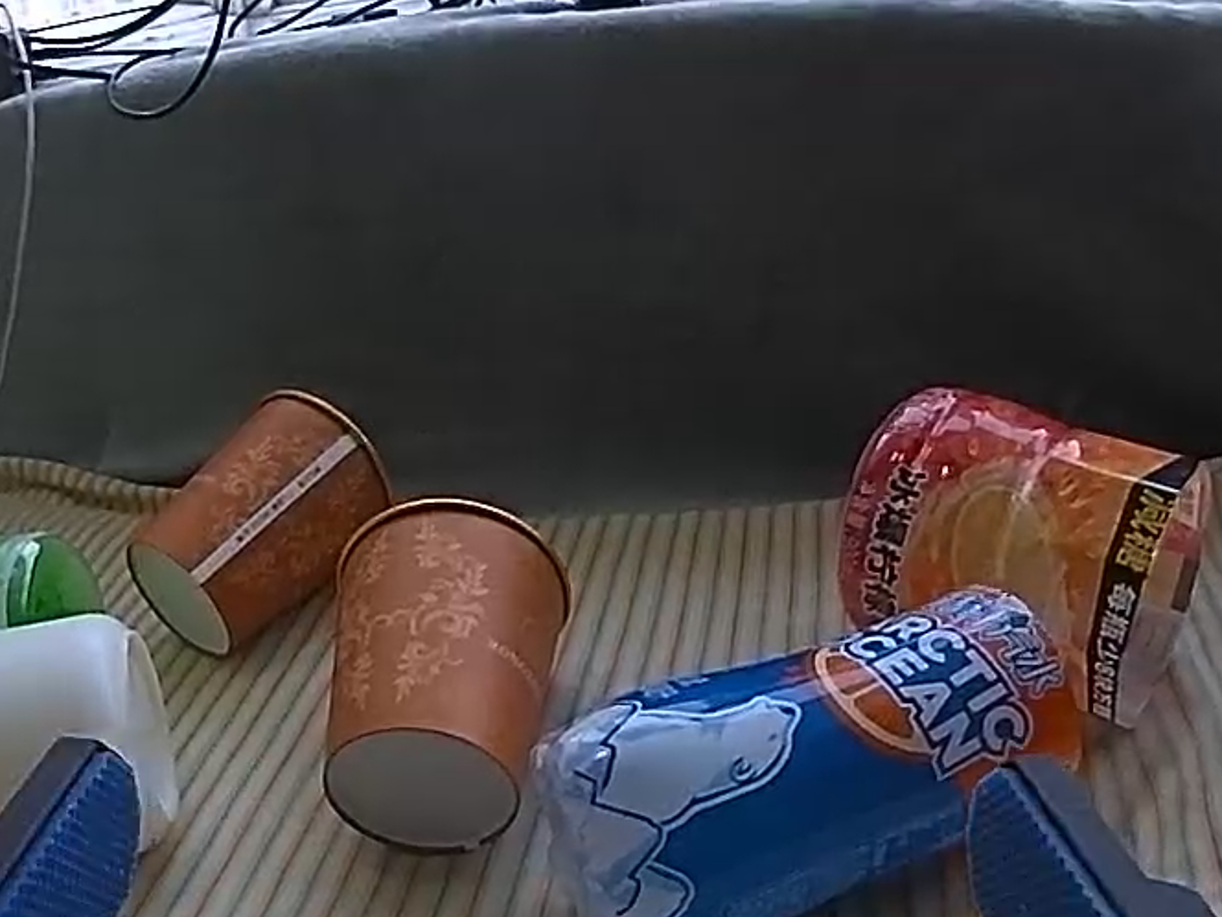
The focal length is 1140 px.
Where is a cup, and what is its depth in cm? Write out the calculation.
Pixel: (449, 595)
Endpoints: (435, 849), (460, 502)
Span in pixels = sqrt((460 - 435)^2 + (849 - 502)^2) = 348 px
Actual span: about 10.1 cm
Distance = focal length * actual span / span in pixels = 1140 * 10.1 / 348 = 33.1 cm
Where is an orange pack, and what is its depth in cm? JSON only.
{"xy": [972, 488], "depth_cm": 29.7}
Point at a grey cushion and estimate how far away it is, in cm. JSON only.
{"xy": [654, 255], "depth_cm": 47.5}
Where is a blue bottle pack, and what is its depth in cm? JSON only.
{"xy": [705, 803], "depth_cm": 22.8}
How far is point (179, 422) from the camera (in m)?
0.548
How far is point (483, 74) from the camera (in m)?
0.460
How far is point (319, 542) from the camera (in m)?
0.400
